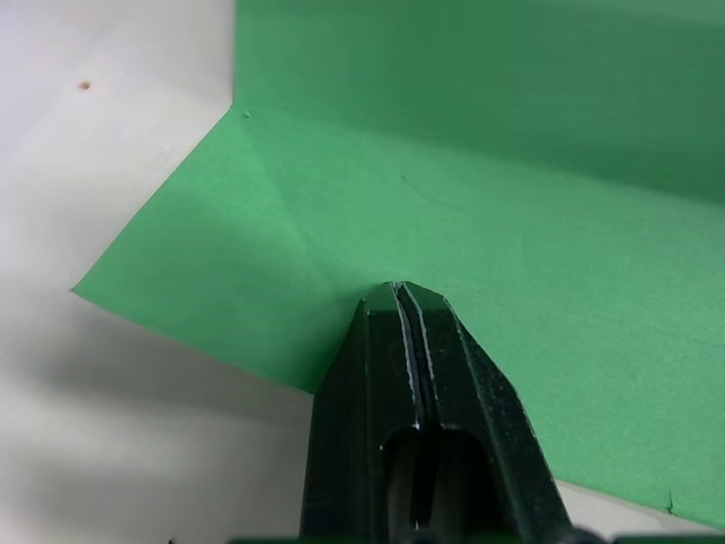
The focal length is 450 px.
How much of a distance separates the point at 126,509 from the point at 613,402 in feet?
0.334

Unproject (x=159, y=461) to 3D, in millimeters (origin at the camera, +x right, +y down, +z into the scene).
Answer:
(-42, 40, 92)

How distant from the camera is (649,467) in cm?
8.4

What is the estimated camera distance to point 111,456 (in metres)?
0.094

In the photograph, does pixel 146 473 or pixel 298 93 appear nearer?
pixel 146 473

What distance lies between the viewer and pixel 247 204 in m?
0.110

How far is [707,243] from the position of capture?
4.16 inches

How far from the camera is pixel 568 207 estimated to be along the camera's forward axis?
0.112 metres

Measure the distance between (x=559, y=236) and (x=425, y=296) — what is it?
0.147ft

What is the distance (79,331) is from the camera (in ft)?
0.337

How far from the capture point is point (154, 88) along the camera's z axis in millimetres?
137

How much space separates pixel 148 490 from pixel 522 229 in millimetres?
102

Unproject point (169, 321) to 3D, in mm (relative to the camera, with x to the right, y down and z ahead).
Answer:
(-43, 11, 98)

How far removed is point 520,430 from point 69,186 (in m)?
0.129

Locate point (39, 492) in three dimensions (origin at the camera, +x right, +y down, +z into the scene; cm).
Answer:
(-6.8, 4.6, 9.2)

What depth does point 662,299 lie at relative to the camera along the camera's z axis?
0.328ft

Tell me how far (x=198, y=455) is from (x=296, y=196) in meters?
0.063

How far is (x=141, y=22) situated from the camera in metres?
0.152

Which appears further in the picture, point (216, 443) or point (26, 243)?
point (26, 243)

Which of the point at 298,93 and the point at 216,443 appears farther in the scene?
the point at 298,93

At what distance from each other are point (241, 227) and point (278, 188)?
0.049ft
